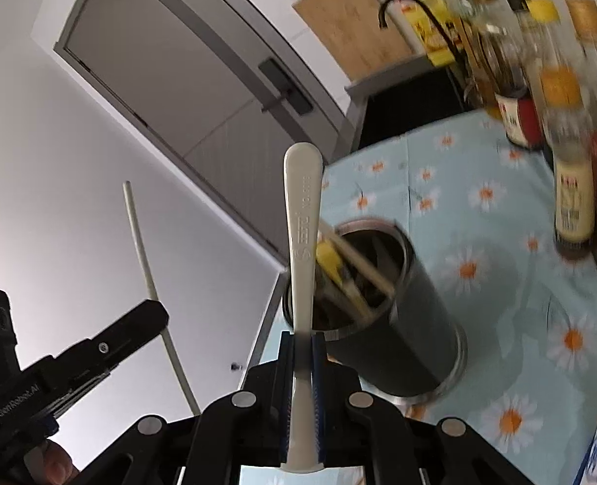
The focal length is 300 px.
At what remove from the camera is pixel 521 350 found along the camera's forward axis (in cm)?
21.9

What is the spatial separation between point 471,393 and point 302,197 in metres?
0.256

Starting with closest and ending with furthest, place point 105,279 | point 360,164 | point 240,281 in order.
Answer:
point 360,164 → point 105,279 → point 240,281

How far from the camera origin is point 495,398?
0.208 m

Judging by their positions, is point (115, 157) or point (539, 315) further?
point (115, 157)

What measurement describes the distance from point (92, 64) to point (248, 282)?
1624mm

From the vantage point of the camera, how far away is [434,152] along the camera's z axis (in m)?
0.512

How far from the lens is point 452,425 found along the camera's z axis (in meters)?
0.062

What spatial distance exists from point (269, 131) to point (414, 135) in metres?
0.832

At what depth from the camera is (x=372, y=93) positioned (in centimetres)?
94.7

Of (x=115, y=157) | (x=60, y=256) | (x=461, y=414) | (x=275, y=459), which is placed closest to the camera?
(x=275, y=459)

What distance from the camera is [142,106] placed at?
4.216ft

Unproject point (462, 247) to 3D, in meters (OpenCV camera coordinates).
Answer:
(0.210, 0.003, 0.346)

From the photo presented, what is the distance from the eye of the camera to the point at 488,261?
30.8 centimetres

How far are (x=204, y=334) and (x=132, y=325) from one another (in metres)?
1.555

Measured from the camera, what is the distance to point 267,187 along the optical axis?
1564 mm

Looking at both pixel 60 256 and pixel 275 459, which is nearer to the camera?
pixel 275 459

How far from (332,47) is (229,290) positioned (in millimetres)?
1397

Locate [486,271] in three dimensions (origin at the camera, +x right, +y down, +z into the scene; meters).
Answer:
(0.220, 0.029, 0.302)

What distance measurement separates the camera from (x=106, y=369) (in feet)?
0.382

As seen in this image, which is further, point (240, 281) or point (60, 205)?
point (240, 281)

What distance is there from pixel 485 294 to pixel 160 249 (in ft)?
4.937

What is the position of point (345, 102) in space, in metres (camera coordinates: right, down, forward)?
(0.180, -0.552, 1.083)
